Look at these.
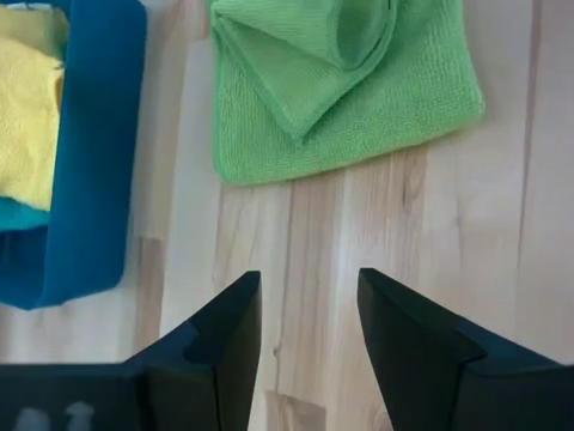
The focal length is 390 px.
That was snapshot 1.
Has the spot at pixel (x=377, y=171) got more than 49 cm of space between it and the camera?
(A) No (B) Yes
(A) No
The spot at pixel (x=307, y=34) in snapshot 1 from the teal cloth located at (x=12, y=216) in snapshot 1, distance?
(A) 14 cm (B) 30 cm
(B) 30 cm
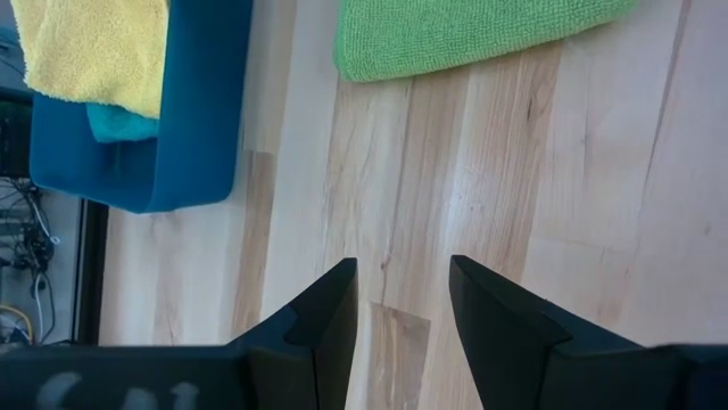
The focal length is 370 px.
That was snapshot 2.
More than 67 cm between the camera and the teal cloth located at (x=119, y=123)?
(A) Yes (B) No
(B) No
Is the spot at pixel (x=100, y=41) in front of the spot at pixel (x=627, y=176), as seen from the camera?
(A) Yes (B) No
(B) No
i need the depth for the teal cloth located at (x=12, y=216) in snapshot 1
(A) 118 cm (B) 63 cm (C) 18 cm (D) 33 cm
(D) 33 cm
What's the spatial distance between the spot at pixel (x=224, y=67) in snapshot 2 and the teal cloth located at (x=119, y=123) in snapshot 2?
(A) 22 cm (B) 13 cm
(B) 13 cm
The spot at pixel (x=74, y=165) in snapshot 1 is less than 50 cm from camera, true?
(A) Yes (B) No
(A) Yes
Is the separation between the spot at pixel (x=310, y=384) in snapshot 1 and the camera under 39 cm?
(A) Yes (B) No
(A) Yes
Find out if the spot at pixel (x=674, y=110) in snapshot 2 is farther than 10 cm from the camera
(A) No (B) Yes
(B) Yes
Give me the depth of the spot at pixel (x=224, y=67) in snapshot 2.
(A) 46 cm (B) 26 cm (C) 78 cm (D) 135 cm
(B) 26 cm
